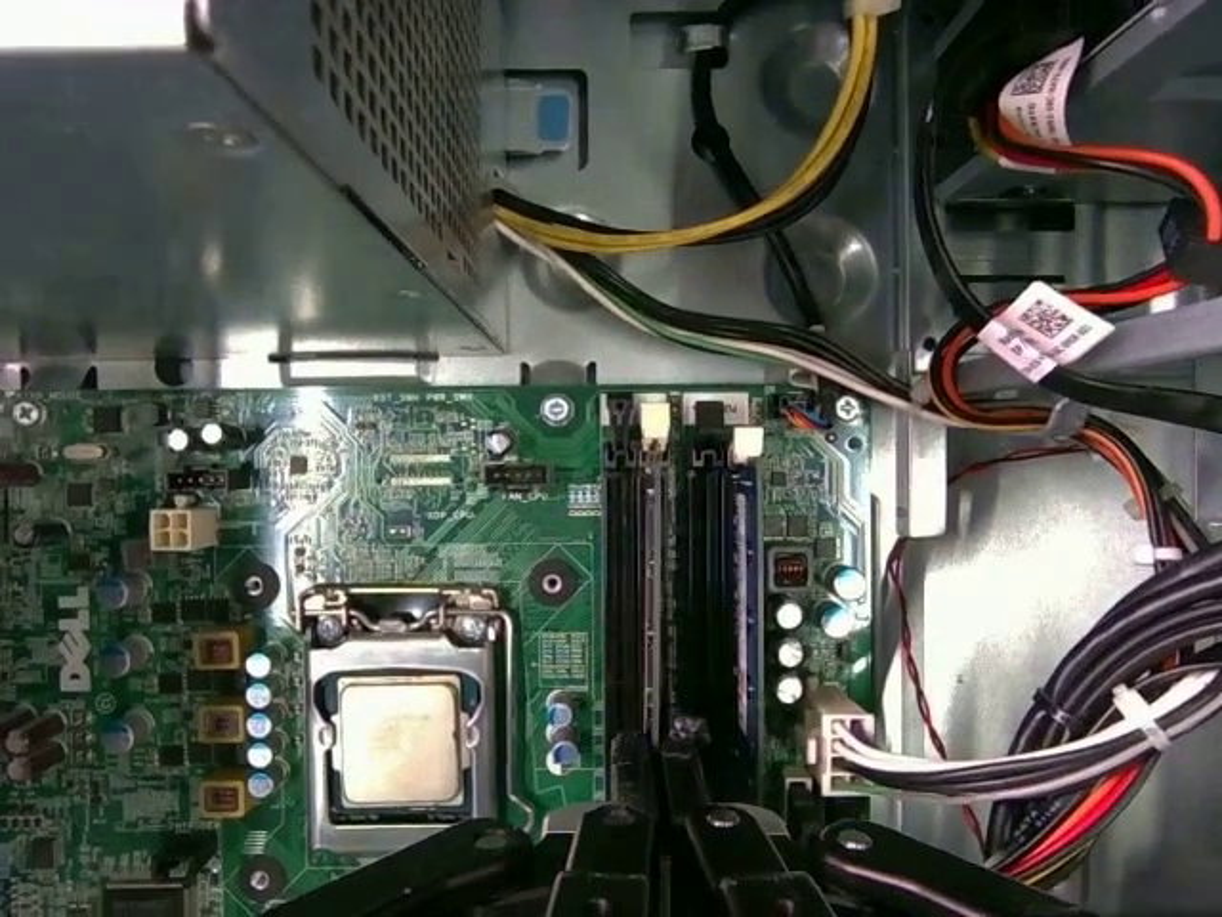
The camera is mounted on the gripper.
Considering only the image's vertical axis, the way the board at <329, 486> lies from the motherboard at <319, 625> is up.
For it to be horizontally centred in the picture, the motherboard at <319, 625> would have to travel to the right.
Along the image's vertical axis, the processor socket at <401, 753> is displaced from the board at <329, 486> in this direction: down.
